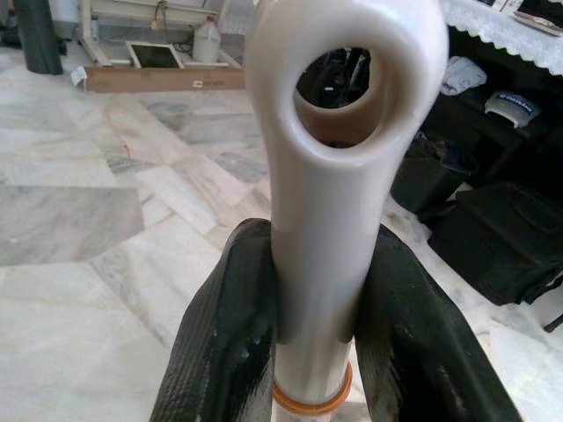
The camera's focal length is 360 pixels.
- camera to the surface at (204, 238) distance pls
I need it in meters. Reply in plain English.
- From where the picture was taken, the surface at (204, 238) is about 1.088 m away.
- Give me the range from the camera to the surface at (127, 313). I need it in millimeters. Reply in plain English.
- In camera coordinates, the surface at (127, 313) has a depth of 855 mm.
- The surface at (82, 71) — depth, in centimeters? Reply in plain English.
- The estimated depth of the surface at (82, 71) from the camera is 146.3 cm.
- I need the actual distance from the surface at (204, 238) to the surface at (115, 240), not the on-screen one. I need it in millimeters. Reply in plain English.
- A string stretched from the surface at (204, 238) to the surface at (115, 240) would measure 247 mm.
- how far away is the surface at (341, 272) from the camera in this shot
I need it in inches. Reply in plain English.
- The surface at (341, 272) is at a depth of 2.7 in.
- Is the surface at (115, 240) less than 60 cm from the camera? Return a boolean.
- False
